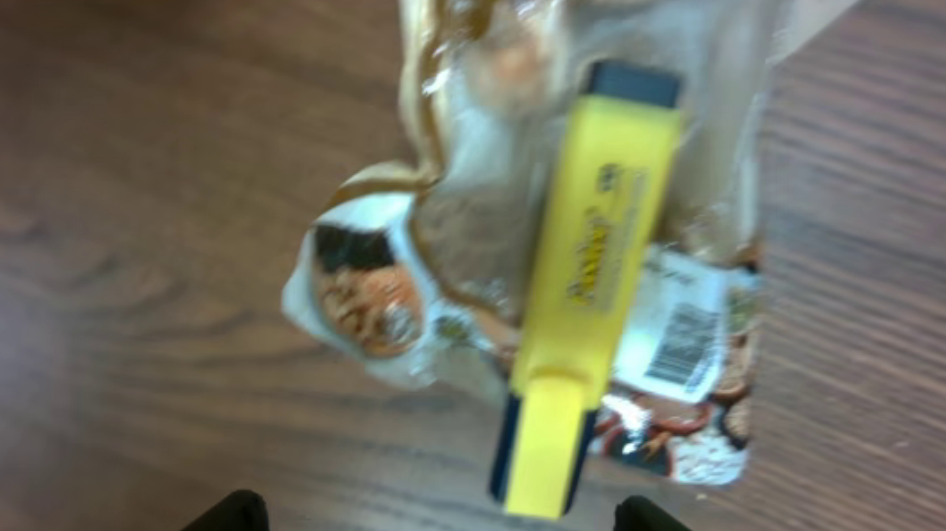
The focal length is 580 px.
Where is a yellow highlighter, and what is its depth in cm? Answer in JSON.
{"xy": [623, 127], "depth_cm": 13.4}
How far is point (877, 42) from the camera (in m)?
0.161
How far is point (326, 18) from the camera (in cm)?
19.9
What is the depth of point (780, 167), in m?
0.169
